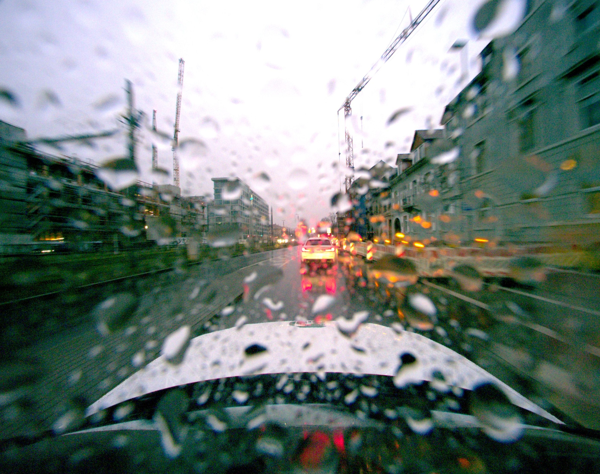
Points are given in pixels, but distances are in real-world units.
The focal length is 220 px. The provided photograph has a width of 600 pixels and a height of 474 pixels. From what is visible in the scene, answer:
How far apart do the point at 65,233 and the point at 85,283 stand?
53.0 metres

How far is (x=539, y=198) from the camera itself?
11.1m

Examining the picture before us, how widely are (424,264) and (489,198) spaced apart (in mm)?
10299

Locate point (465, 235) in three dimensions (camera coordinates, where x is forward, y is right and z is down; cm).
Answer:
(1641, 1176, -5)

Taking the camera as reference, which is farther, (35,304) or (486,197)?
(486,197)

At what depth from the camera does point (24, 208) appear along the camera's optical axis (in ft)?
115

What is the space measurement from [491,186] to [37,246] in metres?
55.0

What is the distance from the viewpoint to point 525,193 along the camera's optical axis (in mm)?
11934

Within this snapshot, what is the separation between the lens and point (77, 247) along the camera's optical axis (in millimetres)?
38121

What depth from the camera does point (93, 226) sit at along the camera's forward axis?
150 feet

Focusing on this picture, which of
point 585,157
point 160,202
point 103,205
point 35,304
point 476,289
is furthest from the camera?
point 160,202

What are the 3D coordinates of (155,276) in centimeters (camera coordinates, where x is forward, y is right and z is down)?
(982, -651, 177)

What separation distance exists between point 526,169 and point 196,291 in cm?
1606

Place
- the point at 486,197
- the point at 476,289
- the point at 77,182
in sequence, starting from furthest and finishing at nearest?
the point at 77,182 → the point at 486,197 → the point at 476,289

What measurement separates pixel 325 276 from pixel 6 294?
9.97 m

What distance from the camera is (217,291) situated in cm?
576

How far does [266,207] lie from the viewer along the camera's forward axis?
33.6 metres

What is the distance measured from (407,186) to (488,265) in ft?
87.9

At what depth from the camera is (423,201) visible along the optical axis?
22456 mm

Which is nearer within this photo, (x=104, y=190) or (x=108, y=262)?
(x=108, y=262)

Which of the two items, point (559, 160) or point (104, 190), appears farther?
point (104, 190)

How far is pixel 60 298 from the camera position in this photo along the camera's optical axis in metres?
5.95

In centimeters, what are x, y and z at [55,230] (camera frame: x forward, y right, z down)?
(3838, -4249, -93)
